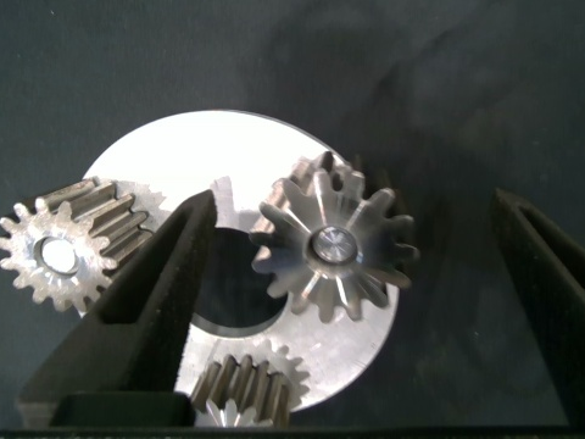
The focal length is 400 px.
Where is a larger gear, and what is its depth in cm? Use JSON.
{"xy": [55, 249], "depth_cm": 13.3}
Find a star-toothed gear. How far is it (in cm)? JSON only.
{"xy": [335, 249], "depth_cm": 11.0}
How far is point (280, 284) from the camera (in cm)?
11.6
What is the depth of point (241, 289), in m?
0.164
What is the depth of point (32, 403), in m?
0.063
